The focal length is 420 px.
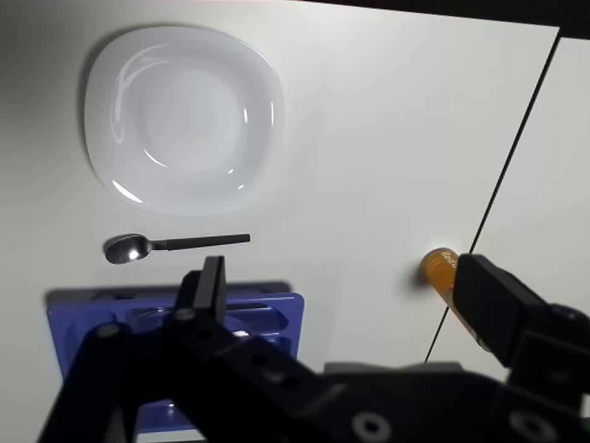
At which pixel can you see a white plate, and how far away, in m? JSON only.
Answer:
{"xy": [189, 117], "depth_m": 0.482}

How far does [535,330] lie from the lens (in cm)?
11.2

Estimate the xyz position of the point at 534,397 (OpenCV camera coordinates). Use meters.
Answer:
(0.043, 0.032, 0.081)

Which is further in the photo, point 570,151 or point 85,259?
point 570,151

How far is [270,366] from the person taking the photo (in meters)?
0.09

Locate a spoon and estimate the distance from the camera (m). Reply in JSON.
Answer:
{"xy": [201, 241], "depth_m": 0.561}

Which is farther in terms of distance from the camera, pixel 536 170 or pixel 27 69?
pixel 536 170

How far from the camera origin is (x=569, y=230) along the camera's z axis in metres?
0.69

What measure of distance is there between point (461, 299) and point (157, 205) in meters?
0.42

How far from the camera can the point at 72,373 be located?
0.09 m

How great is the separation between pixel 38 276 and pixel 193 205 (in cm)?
24.0

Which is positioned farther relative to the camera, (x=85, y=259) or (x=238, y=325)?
(x=238, y=325)

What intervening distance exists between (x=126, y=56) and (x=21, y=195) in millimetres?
218

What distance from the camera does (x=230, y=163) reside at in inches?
20.45

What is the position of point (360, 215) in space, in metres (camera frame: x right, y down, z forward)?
(0.090, -0.008, 0.599)

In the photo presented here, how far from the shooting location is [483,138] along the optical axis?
1.890 ft

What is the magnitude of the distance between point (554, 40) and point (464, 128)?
0.14 metres

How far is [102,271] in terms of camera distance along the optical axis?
21.99 inches

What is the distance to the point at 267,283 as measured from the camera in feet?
2.06
